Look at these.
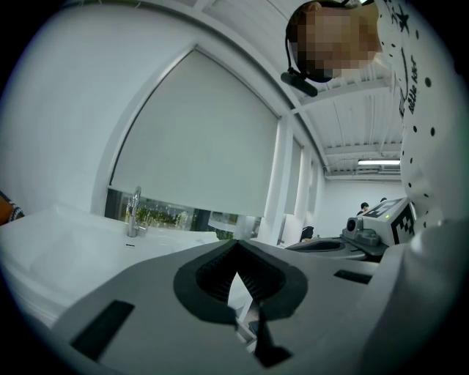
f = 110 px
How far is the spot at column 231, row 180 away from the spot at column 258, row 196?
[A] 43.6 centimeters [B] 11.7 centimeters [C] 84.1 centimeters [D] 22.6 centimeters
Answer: [A] 43.6 centimeters
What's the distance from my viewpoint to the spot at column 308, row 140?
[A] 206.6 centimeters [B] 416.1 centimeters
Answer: [A] 206.6 centimeters
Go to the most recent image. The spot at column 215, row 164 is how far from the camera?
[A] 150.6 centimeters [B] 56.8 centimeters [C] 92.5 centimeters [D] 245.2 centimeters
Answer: [C] 92.5 centimeters
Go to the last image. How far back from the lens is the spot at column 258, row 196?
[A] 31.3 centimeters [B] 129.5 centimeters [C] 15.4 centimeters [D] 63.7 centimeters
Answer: [B] 129.5 centimeters
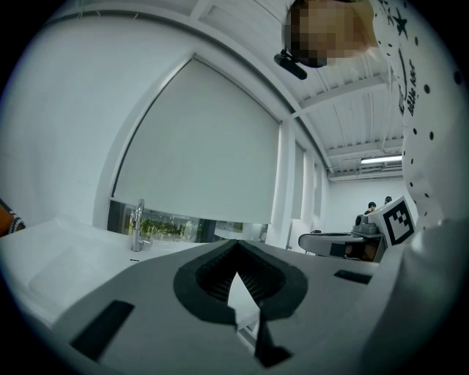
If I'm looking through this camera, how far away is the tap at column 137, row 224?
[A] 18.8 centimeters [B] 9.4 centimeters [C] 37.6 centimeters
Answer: [C] 37.6 centimeters
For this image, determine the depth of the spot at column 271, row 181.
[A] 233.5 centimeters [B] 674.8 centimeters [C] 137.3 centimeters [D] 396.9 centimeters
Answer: [C] 137.3 centimeters
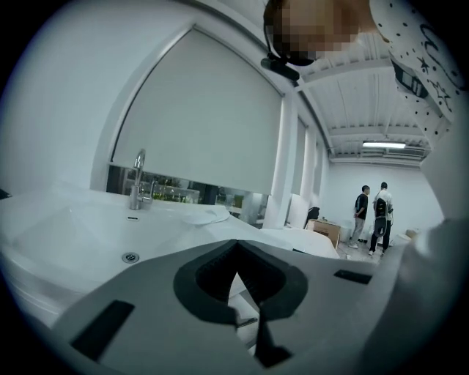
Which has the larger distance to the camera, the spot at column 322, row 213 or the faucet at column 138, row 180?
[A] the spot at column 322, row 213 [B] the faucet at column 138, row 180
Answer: [A] the spot at column 322, row 213
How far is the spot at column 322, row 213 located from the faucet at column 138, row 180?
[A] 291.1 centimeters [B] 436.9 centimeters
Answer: [B] 436.9 centimeters
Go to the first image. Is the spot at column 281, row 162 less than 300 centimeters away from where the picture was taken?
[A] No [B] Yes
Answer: [B] Yes
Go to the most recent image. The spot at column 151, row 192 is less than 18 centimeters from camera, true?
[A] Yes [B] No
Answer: [B] No
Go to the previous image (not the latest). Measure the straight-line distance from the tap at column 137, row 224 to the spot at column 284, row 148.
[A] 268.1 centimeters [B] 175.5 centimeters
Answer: [B] 175.5 centimeters
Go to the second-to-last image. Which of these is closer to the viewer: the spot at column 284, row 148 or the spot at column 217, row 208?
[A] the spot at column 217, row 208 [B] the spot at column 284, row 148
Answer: [A] the spot at column 217, row 208
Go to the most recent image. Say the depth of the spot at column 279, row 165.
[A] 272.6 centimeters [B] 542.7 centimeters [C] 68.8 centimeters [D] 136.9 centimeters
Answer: [D] 136.9 centimeters
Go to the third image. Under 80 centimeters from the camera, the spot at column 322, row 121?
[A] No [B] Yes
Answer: [A] No
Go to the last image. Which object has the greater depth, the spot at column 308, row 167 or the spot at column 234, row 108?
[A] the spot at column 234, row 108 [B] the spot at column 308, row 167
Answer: [B] the spot at column 308, row 167
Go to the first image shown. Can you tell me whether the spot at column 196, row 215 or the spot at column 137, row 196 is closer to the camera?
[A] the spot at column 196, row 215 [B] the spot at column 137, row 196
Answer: [B] the spot at column 137, row 196
